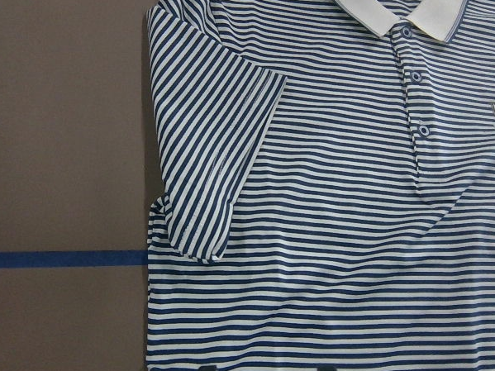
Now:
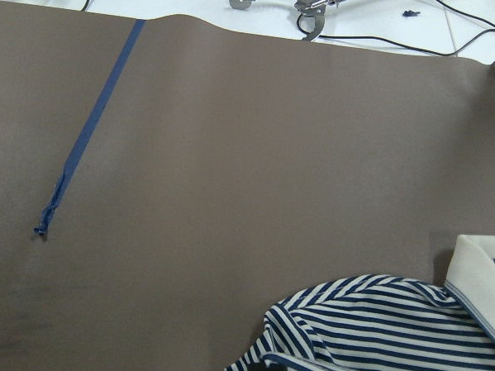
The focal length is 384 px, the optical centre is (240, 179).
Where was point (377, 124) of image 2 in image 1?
out of view
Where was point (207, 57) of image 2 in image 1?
out of view
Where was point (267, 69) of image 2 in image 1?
out of view
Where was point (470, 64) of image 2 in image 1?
out of view
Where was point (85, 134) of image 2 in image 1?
out of view
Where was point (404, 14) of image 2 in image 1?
out of view
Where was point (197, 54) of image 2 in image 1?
out of view
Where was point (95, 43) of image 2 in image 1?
out of view
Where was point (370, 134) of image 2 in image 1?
out of view
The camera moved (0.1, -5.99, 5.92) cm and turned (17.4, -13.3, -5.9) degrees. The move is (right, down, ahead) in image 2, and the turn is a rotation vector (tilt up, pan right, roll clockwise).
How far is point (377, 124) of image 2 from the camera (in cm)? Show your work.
Same point in image 1: out of view, so can't triangulate
Depth ≈ 34.3 cm
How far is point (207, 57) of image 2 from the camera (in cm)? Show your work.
Same point in image 1: out of view, so can't triangulate
Depth ≈ 38.2 cm
